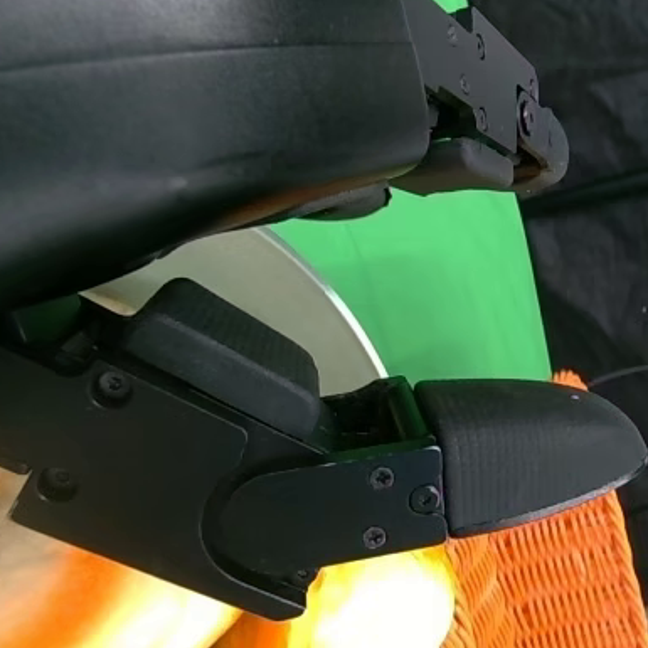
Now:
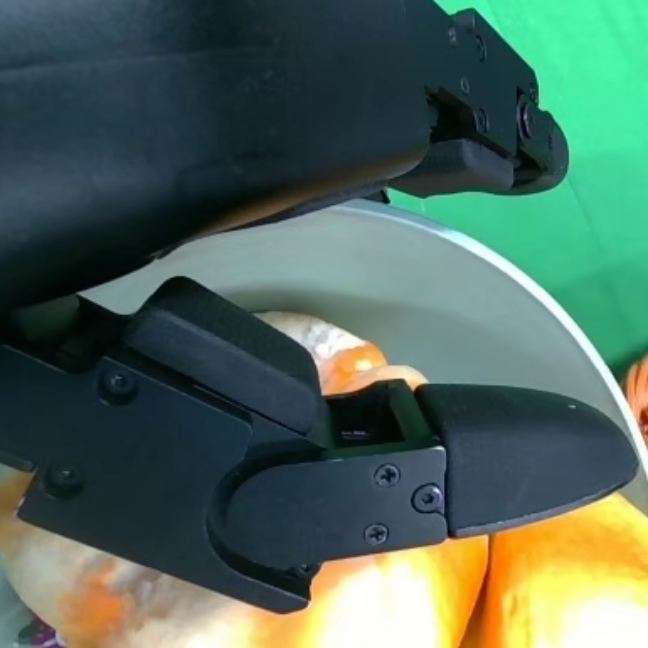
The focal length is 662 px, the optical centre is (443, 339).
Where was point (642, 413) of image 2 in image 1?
hidden
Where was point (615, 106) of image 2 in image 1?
[406, 214]
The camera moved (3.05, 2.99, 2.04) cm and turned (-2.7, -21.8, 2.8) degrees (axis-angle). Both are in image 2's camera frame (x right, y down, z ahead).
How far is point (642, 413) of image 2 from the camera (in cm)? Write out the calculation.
Same point in image 1: hidden, so can't triangulate
Estimated depth ≈ 21.5 cm
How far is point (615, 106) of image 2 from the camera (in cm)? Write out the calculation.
Same point in image 1: (406, 214)
Lens distortion: small
Without the rotation = (406, 214) rotated by (2.7, 21.8, -2.8) degrees = (659, 169)
Parallax in y = 169 - 106 = 63 px
Pixels from centre = 169 - 339 = -170 px
Depth = (focal length * move down - pixels from centre * move ahead) / parallax = (662 * 2.99 - (-170) * 2.04) / 63 = (1979.38 - (-346.8)) / 63 = 2326.18 / 63 = 36.9 cm
